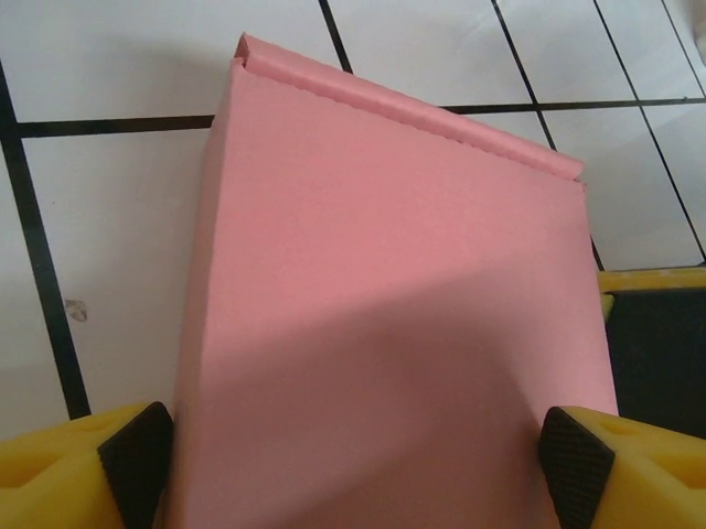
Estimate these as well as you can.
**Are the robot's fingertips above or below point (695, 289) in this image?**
below

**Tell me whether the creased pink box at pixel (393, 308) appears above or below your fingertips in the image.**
above

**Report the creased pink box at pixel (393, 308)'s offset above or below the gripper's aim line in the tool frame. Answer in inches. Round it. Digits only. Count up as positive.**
1

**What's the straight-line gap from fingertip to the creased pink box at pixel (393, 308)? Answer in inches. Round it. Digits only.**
1

